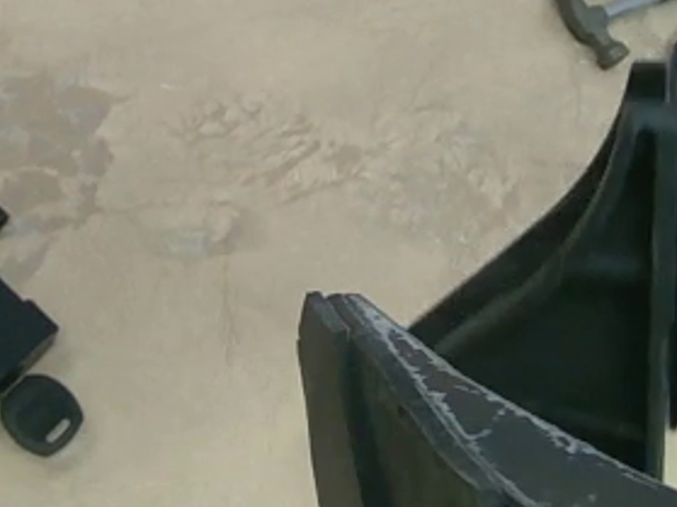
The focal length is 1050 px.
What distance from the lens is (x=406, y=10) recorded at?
23.01 inches

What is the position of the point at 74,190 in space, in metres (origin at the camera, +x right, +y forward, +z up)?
(-0.114, 0.438, 0.027)

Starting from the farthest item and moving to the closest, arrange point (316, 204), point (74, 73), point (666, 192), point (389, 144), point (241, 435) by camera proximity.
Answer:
1. point (389, 144)
2. point (316, 204)
3. point (74, 73)
4. point (241, 435)
5. point (666, 192)

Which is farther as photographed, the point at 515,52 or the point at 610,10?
the point at 610,10

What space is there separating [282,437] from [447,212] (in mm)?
155

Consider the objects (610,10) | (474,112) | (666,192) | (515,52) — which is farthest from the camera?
(610,10)

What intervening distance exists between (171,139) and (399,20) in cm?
16.9

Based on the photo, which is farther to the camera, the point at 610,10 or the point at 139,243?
the point at 610,10

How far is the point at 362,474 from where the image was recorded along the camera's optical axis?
111 mm

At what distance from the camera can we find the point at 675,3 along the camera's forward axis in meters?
0.698

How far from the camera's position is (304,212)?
48.9 centimetres

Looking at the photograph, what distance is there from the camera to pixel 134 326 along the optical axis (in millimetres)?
424

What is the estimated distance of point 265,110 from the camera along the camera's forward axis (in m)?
0.506

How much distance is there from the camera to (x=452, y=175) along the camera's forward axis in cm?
54.4

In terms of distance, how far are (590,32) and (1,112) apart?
358 mm

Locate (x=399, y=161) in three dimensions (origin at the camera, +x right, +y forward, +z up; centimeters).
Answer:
(2.9, 53.1, 4.7)

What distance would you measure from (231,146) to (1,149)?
11.0 centimetres

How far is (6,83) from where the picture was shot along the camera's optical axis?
1.456 ft

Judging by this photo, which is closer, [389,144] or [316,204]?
[316,204]

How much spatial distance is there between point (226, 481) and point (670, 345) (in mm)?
210

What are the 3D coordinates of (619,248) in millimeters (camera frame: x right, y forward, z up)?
(65, 259, 2)

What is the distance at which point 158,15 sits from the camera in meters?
0.502

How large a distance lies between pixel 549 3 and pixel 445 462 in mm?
593
